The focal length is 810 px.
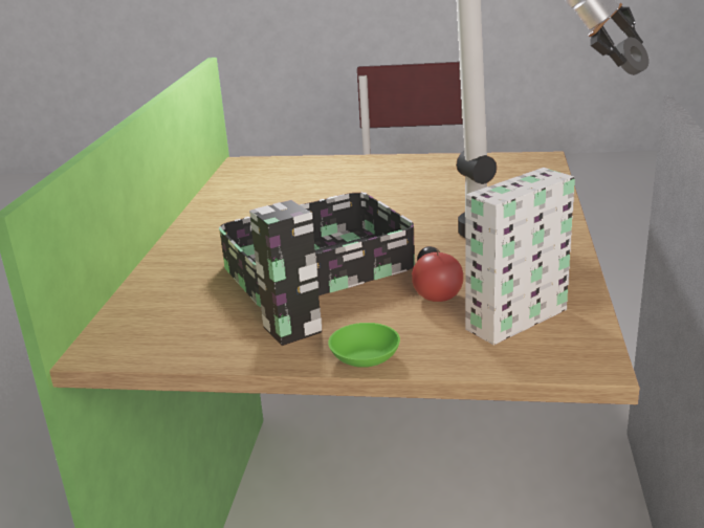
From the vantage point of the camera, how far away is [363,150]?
116.07 inches

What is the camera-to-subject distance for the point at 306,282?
1190 mm

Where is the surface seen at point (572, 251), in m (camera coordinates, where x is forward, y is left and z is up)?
(1.441, -0.390, 0.021)

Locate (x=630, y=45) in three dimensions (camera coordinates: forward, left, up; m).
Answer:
(1.531, -0.523, 0.411)

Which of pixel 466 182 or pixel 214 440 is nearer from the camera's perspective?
pixel 466 182

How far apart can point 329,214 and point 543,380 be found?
1.979 ft

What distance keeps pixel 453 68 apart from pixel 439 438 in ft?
4.178

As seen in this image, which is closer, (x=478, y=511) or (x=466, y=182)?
(x=466, y=182)

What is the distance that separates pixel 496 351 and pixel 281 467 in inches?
48.01

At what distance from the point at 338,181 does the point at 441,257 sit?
0.615 m

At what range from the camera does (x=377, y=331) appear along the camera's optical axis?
47.02 inches

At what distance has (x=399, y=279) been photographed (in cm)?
138.5

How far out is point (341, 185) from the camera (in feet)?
5.959

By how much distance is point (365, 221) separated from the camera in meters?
1.574

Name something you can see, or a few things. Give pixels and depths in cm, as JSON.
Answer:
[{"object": "bowl", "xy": [364, 344], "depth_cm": 119.1}, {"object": "box", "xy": [518, 253], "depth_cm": 114.2}]

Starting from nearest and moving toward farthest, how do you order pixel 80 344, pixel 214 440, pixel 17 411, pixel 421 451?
pixel 80 344 < pixel 214 440 < pixel 421 451 < pixel 17 411

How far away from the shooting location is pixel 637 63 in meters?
1.528

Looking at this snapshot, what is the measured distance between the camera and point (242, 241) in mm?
1485
